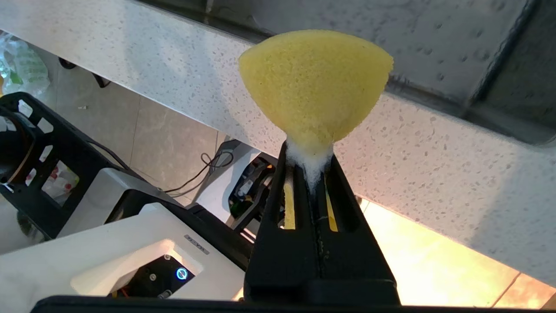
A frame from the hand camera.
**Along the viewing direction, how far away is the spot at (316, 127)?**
9.9cm, roughly.

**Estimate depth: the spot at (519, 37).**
Roughly 36.3cm from the viewpoint.

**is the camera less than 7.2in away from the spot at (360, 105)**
yes

